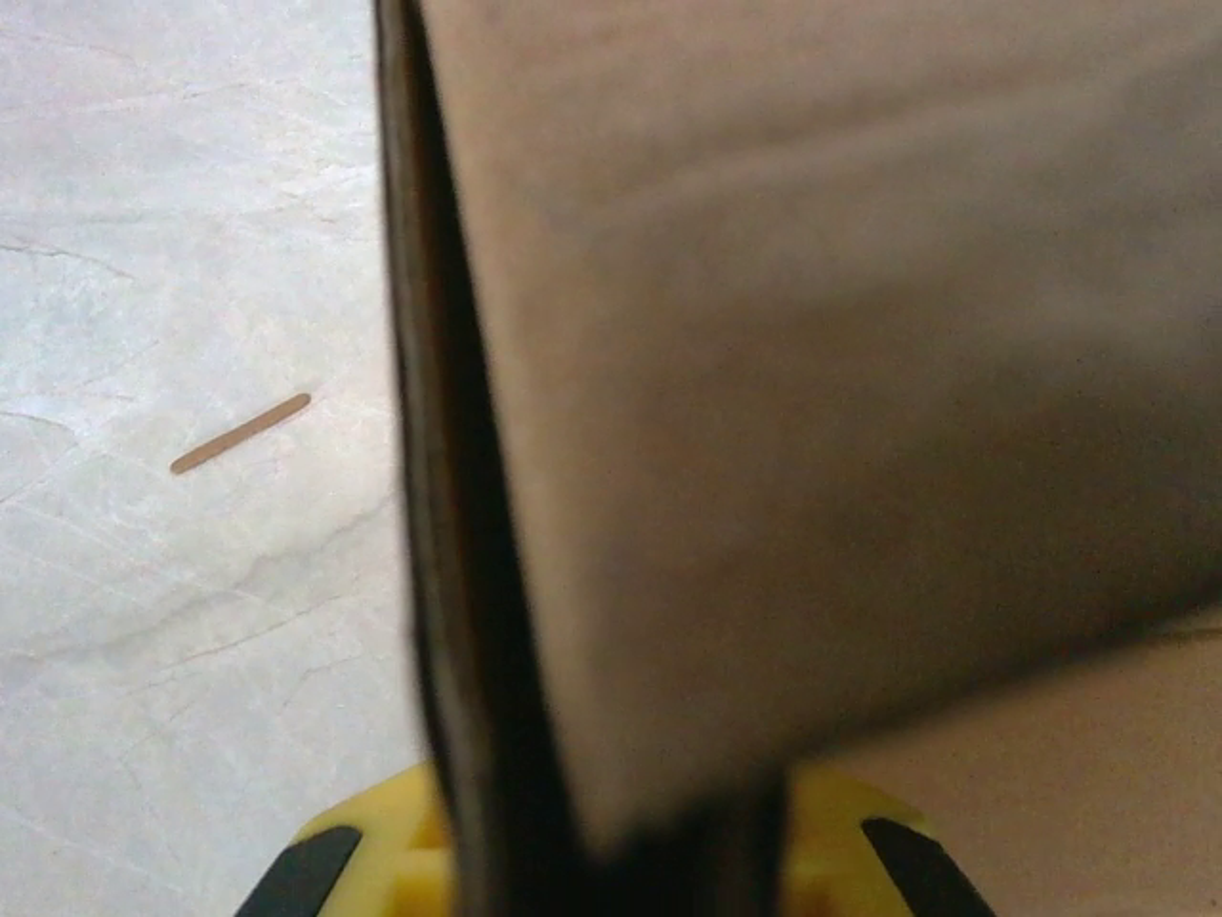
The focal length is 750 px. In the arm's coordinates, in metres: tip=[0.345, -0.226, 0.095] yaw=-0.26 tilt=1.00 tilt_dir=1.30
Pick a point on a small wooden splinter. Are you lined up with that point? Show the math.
Small wooden splinter: pixel (287, 409)
Spot straight below the gripper: (595, 813)
Gap right in the picture ≈ -0.085 m
Gap up in the picture ≈ 0.102 m
Picture right, in the arm's axes = (cos(yaw), sin(yaw)) = (cos(-0.26), sin(-0.26)) = (0.966, -0.257)
Picture up, in the arm's axes = (-sin(yaw), cos(yaw)) = (0.257, 0.966)
Move = gap right × picture right + gap up × picture up = -0.085 × (0.966, -0.257) + 0.102 × (0.257, 0.966) = (-0.056, 0.120) m
Goal = tip + move = (0.345, -0.226) + (-0.056, 0.120) = (0.289, -0.106) m
Length of the move = √((-0.056)² + 0.120²) = 0.132 m
Lined up (within 0.02 m)? 0.132 ≥ 0.02, so no
